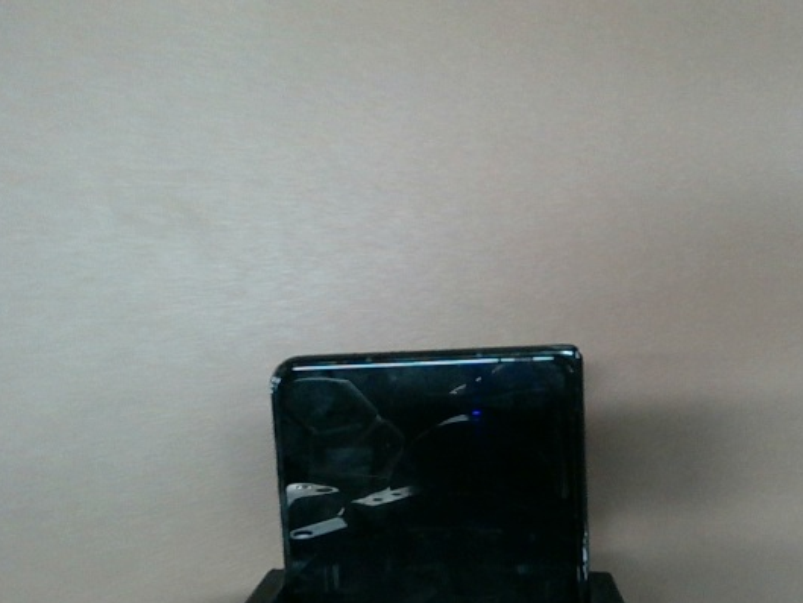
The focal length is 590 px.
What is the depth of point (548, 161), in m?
0.167
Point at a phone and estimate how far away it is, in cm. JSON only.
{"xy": [433, 486], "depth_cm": 12.8}
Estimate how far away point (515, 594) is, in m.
0.127
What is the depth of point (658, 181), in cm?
17.0
